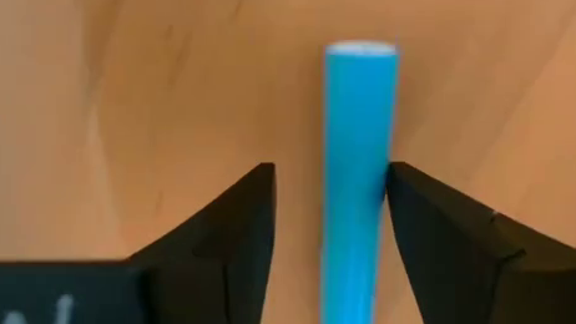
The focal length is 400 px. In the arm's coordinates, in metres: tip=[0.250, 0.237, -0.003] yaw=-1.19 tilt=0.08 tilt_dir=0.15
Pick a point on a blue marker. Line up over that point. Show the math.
Blue marker: pixel (360, 135)
Going straight down, the gripper lands at: (336, 183)
Offset right in the picture ≈ 0.005 m
Offset up in the picture ≈ 0.015 m
Picture right, in the arm's axes = (cos(yaw), sin(yaw)) = (cos(-1.19), sin(-1.19)) = (0.372, -0.928)
Picture up, in the arm's axes = (-sin(yaw), cos(yaw)) = (0.928, 0.372)
Move = offset right × picture right + offset up × picture up = 0.005 × (0.372, -0.928) + 0.015 × (0.928, 0.372) = (0.016, 0.001) m
New position = tip + move = (0.250, 0.237) + (0.016, 0.001) = (0.266, 0.238) m
Length of the move = √(0.016² + 0.001²) = 0.016 m
Lined up already (within 0.02 m)? 0.016 < 0.02, so yes
